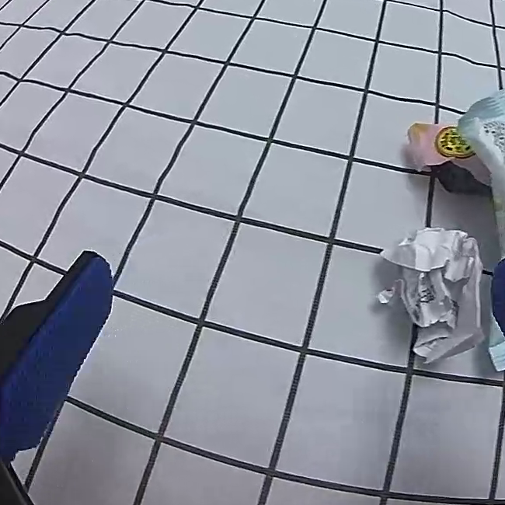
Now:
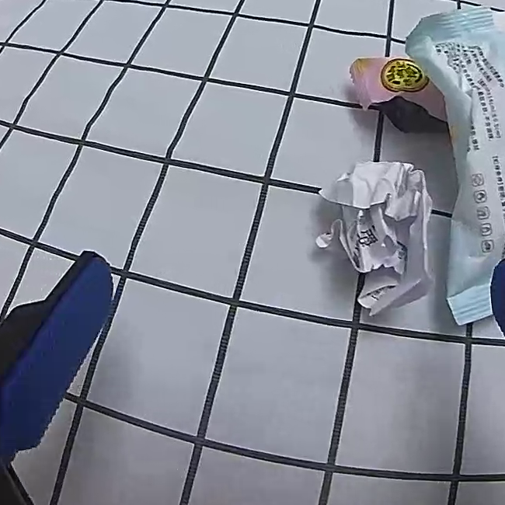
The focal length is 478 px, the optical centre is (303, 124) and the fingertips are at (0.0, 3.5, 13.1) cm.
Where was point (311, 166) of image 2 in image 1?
[372, 228]
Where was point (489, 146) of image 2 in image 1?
out of view
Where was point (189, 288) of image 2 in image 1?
[262, 337]
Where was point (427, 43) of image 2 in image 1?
[476, 123]
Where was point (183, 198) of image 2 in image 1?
[255, 255]
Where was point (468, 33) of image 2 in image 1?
out of view
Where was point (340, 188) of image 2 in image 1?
[402, 252]
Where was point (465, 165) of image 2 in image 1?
out of view
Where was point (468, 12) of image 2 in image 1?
out of view
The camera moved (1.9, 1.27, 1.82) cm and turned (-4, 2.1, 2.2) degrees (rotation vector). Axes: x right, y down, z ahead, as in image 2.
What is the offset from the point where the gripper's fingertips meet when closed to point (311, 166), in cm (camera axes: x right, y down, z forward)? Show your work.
Match in image 1: (372, 228)
Lens distortion: small
With the camera's turn undone = (372, 228) rotated by (4, -2.1, -2.2) degrees = (357, 191)
Shift in x = 357 - 311 = 46 px
Pixels from centre = 357 - 303 = 54 px
Depth = (focal length * move right - pixels from centre * move ahead) / shift = (478 * 1.9 - 54 * 1.82) / 46 = (908.2 - 98.28) / 46 = 809.92 / 46 = 17.6 cm
Right of the camera = (x - centre x) * depth / focal length = (311 - 303) * 17.6 / 478 = 0.3 cm
Down from the camera = (y - centre y) * depth / focal length = (166 - 124) * 17.6 / 478 = 1.5 cm
Offset = (right, down, depth) - fingertips = (0.3, 1.5, 17.6) - (0.0, 3.5, 13.1) = (0.3, -2.0, 4.5) cm
Between the fingers? no
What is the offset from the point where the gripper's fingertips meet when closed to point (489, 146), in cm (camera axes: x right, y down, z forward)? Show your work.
Match in image 1: out of view, so can't triangulate
Depth ≈ 14.2 cm
Right of the camera ≈ 5.8 cm
Down from the camera ≈ 0.7 cm
Offset = (right, down, depth) - fingertips = (5.8, 0.7, 14.2) - (0.0, 3.5, 13.1) = (5.8, -2.8, 1.1) cm
Between the fingers? no
